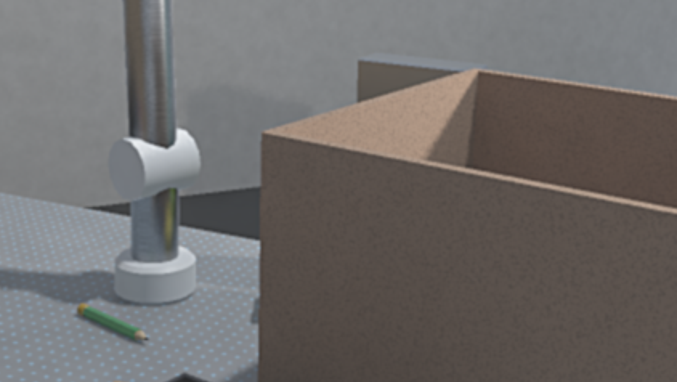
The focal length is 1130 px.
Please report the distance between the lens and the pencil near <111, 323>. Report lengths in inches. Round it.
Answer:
From where the picture was taken, the pencil near <111, 323> is about 38 in away.
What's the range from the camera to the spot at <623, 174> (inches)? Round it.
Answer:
From where the picture was taken, the spot at <623, 174> is about 36 in away.
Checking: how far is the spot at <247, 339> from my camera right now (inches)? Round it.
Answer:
The depth at the spot at <247, 339> is 37 in.
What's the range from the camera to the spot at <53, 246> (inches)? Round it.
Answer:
The spot at <53, 246> appears at a camera distance of 45 in.
